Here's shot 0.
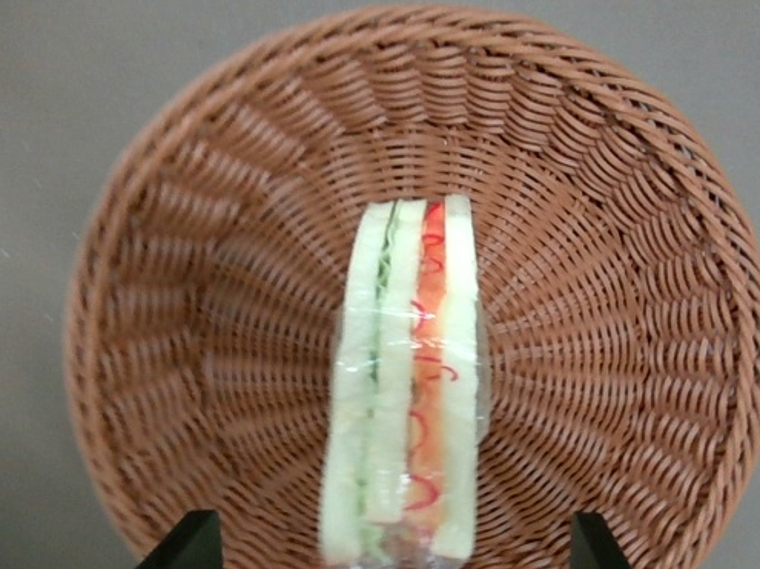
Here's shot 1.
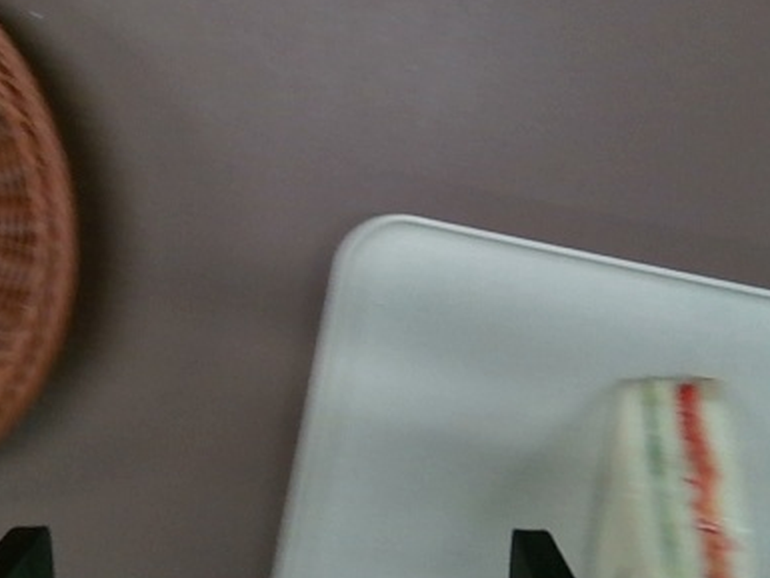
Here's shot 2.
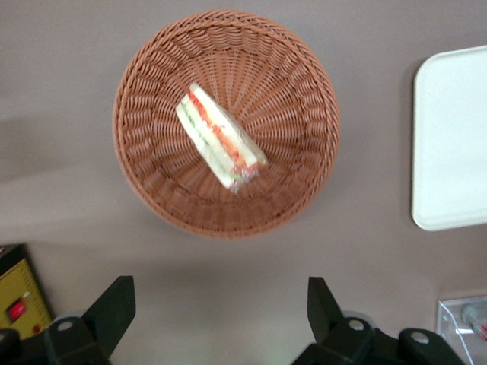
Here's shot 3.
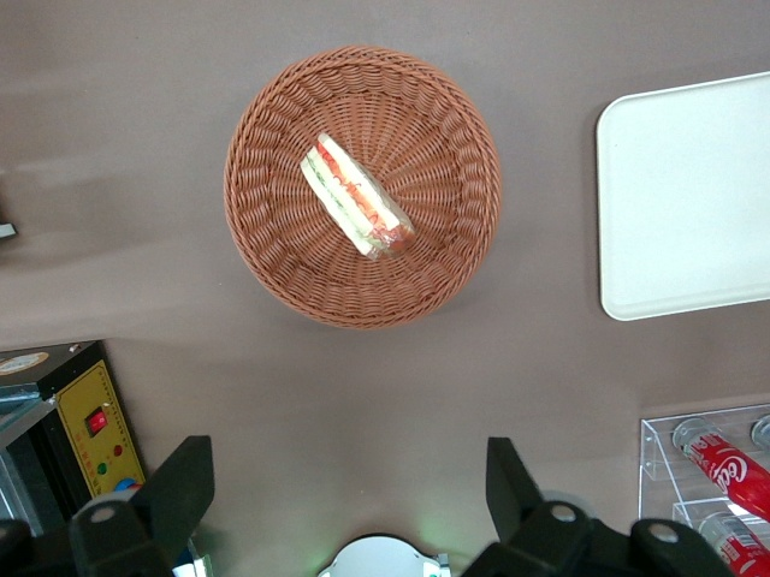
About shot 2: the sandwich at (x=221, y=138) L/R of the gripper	left
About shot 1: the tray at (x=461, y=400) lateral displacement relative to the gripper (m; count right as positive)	0.075
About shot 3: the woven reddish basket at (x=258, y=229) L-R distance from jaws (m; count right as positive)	-0.132
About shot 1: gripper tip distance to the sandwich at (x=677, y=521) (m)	0.254
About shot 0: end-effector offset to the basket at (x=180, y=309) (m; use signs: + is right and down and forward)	-0.111, -0.043, 0.123
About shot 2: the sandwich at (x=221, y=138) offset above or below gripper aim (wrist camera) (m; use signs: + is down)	-0.078
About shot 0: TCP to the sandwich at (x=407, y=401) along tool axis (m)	0.042
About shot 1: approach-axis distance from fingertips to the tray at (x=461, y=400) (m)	0.248
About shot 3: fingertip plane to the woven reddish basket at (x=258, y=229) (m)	0.377
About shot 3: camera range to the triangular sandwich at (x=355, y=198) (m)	0.449
